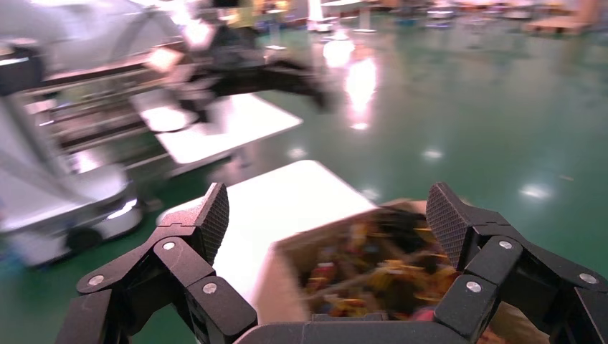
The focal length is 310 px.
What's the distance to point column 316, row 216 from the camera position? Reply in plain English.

80cm or so.

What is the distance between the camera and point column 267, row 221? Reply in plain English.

Roughly 81cm from the viewpoint.

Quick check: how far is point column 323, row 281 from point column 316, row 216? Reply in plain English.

Close to 38cm.

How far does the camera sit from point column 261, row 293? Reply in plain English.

It's about 50cm away.

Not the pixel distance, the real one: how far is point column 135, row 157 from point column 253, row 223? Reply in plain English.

Approximately 200cm.

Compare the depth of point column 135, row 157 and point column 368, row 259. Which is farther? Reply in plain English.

Point column 135, row 157 lies farther out.

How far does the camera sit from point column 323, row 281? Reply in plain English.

43cm.

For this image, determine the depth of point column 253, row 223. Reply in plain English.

Its depth is about 81cm.

